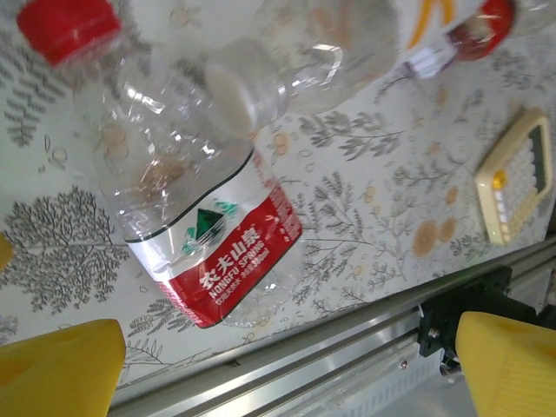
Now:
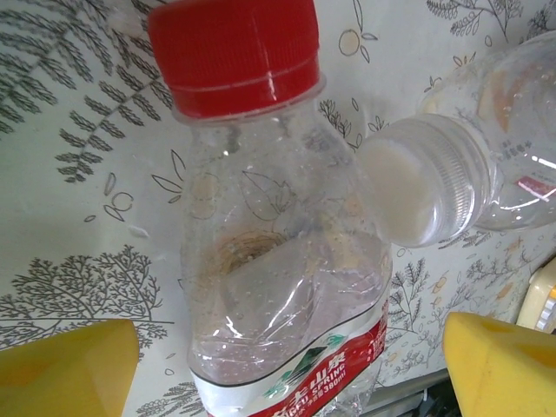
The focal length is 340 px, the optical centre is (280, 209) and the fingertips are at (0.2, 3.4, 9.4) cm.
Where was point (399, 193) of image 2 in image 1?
[226, 95]
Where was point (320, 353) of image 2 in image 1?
[219, 219]
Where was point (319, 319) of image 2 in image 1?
[192, 181]
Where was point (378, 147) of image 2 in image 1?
[210, 72]
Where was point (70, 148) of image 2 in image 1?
[14, 124]
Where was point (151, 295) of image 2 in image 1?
[105, 223]
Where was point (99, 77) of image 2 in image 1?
[17, 76]
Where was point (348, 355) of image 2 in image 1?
[258, 231]
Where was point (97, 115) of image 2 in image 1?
[24, 99]
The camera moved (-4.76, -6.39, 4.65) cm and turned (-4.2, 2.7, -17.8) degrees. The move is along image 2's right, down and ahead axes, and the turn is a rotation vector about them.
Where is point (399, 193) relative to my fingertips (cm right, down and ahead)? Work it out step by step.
In image 1: (226, 95)
Lens distortion: small
Without the rotation = (226, 95) rotated by (4.2, -2.7, 17.8) degrees = (251, 52)
Parallax in x = 251 - 399 = -148 px
Pixels from centre = 251 - 280 = -29 px
Depth = (focal length × move right - pixels from centre × move ahead) / parallax = (340 × (-4.76) - (-29) × 4.65) / (-148) = (-1618.4 - (-134.85)) / (-148) = -1483.55 / (-148) = 10.0 cm
Right of the camera = (x - centre x) × depth / focal length = (399 - 280) × 10.0 / 340 = 3.5 cm
Down from the camera = (y - centre y) × depth / focal length = (193 - 209) × 10.0 / 340 = -0.5 cm
Offset = (right, down, depth) - fingertips = (3.5, -0.5, 10.0) - (0.2, 3.4, 9.4) = (3.3, -3.9, 0.6) cm
If I closed now, would that point be between the fingertips? no
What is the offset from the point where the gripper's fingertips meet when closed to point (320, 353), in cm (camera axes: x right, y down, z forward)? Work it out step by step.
In image 1: (219, 219)
Lens distortion: small
Without the rotation = (219, 219) rotated by (4.2, -2.7, 17.8) degrees = (206, 173)
Parallax in y = 173 - 353 = -180 px
Pixels from centre = 173 - 209 = -36 px
Depth = (focal length × move down - pixels from centre × move ahead) / parallax = (340 × (-6.39) - (-36) × 4.65) / (-180) = (-2172.6 - (-167.4)) / (-180) = -2005.2 / (-180) = 11.1 cm
Right of the camera = (x - centre x) × depth / focal length = (320 - 280) × 11.1 / 340 = 1.3 cm
Down from the camera = (y - centre y) × depth / focal length = (353 - 209) × 11.1 / 340 = 4.7 cm
Offset = (right, down, depth) - fingertips = (1.3, 4.7, 11.1) - (0.2, 3.4, 9.4) = (1.1, 1.3, 1.7) cm
If I closed now, would that point be between the fingertips? no
